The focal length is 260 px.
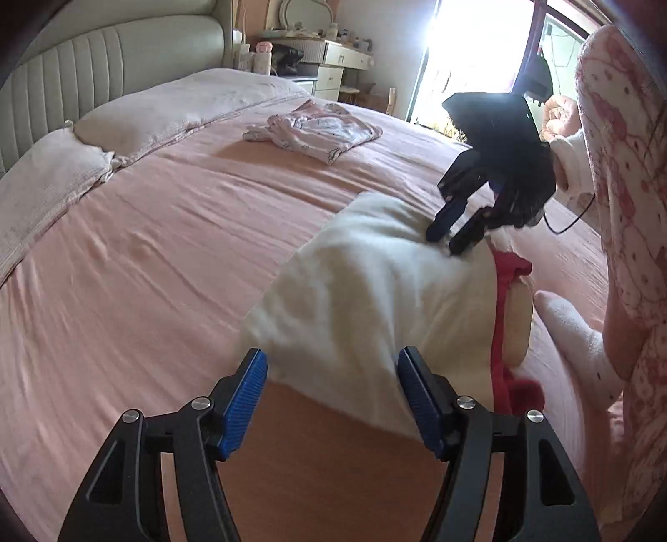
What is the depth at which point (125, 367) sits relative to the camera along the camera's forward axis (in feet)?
0.447

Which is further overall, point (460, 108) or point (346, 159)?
point (346, 159)

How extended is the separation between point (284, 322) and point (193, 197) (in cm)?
22.3

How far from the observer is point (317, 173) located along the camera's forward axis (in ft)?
1.129

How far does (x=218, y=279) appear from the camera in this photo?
0.203 m

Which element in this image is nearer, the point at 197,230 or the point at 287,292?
the point at 287,292

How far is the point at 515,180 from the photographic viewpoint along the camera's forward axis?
195 mm

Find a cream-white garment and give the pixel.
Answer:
(375, 300)

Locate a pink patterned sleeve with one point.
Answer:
(617, 175)

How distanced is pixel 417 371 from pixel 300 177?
1.012ft

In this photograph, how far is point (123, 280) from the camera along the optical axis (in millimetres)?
180

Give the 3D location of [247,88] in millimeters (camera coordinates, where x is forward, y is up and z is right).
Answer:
(545, 559, -239)

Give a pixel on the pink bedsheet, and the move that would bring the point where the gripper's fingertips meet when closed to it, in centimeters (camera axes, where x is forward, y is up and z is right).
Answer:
[158,259], offset (7.2, 5.9, -16.4)

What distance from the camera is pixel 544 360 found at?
20.3cm

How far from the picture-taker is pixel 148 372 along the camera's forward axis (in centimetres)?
14.1

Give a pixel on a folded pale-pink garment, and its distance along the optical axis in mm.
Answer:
(317, 131), 401 mm

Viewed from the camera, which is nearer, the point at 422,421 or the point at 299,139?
the point at 422,421

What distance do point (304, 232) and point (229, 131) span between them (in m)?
0.352

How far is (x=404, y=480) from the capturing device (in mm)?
126

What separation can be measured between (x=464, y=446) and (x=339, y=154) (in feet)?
1.376

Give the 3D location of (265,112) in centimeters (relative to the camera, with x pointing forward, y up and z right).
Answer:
(52.6, 43.2, -16.6)
